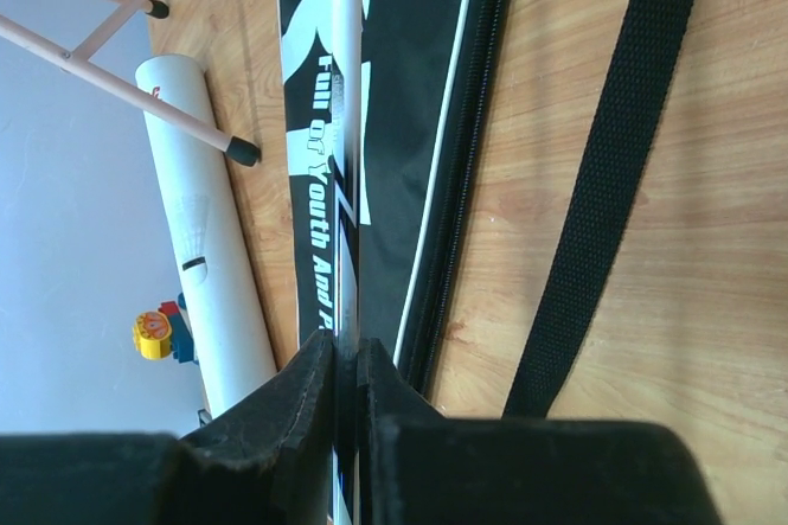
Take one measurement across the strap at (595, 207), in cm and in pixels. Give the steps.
Physical size ~ 1.9 cm
Opposite edges: (572, 200), (627, 217)
Apparent size = sqrt((627 - 572)**2 + (217 - 200)**2) = 58 px
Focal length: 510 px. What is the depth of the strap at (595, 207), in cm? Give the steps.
Distance from the camera = focal length * physical size / apparent size = 510 * 1.9 / 58 = 16.7 cm
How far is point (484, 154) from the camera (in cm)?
21.8
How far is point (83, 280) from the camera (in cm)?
71.8
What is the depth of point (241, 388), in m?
0.44
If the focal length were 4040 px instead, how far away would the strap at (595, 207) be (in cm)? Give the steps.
Distance from the camera = focal length * physical size / apparent size = 4040 * 1.9 / 58 = 132.3 cm
